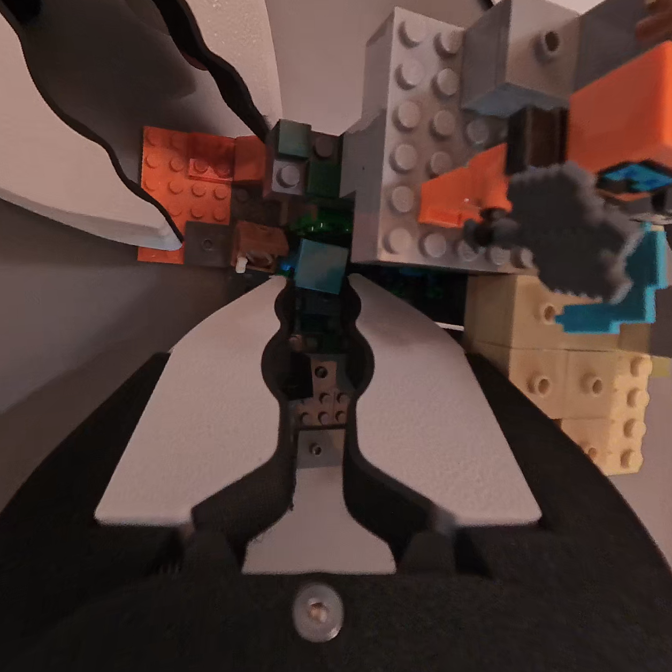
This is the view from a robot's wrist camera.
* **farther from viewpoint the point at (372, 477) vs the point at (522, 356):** point at (522, 356)
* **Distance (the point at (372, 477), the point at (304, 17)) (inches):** 7
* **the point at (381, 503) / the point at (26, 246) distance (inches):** 6
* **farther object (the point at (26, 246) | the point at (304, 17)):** point at (304, 17)
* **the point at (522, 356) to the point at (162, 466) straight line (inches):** 3
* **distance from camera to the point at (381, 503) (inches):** 3
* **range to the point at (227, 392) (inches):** 3
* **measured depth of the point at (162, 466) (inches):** 3
